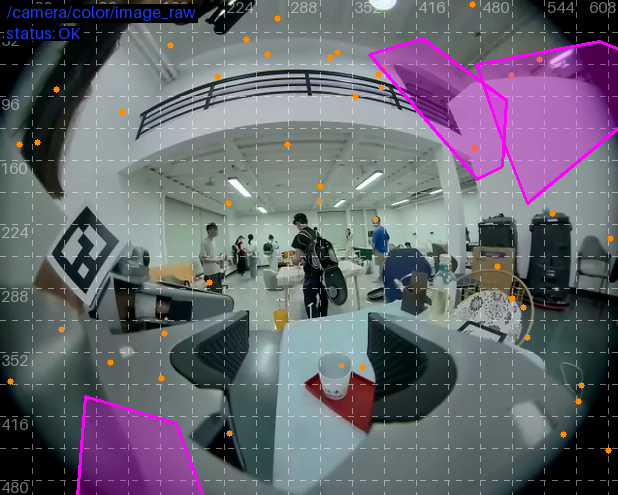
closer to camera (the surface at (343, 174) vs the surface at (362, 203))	the surface at (343, 174)
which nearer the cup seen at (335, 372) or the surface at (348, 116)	the cup seen at (335, 372)
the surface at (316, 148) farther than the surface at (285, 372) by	2.04 meters
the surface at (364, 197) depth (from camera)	4.91 meters
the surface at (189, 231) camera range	3.49 meters
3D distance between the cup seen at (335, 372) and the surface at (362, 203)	5.40 meters
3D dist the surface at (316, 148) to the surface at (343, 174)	1.34 meters
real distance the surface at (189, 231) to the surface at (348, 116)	4.53 meters
